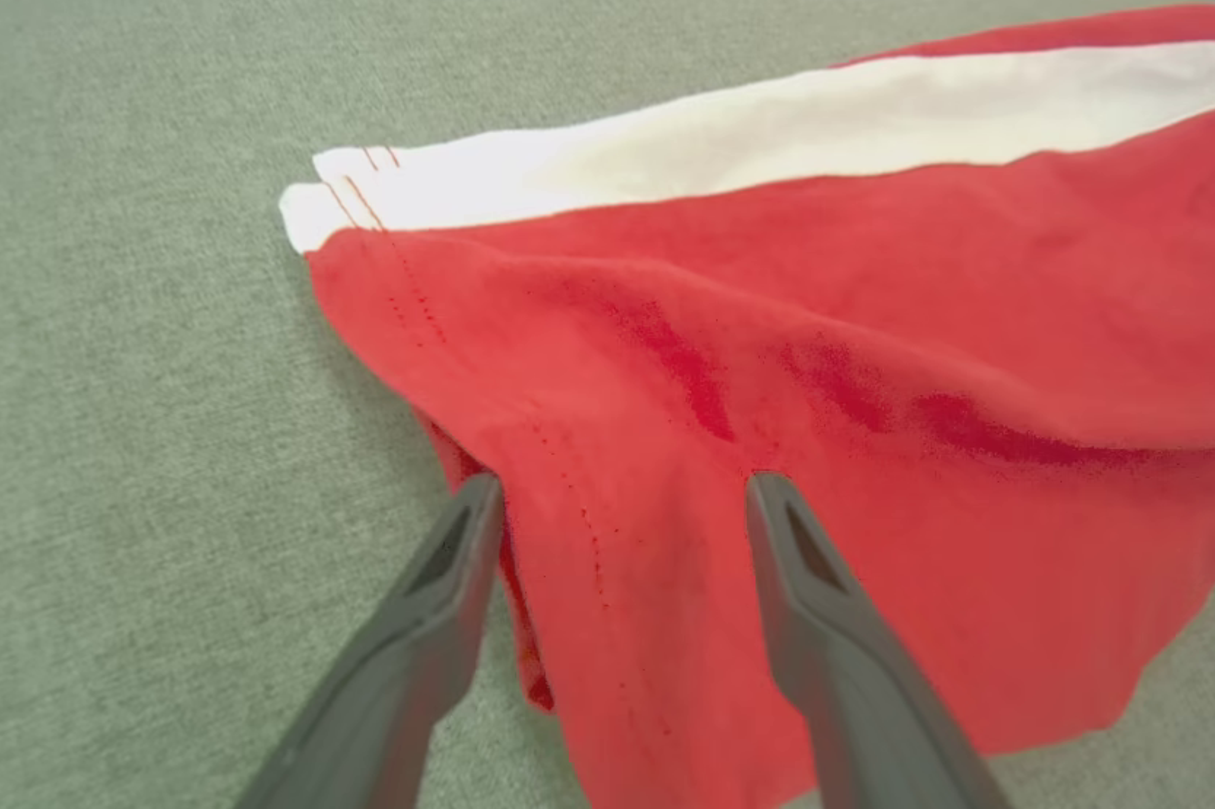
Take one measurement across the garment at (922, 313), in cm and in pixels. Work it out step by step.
True size ≈ 18.2 cm
Endpoints: (851, 61), (1044, 745)
Size in the image = √((1044 − 851)² + (745 − 61)²) = 711 px
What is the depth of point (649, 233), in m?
0.168
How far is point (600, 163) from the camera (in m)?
0.171
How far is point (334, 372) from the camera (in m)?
0.153
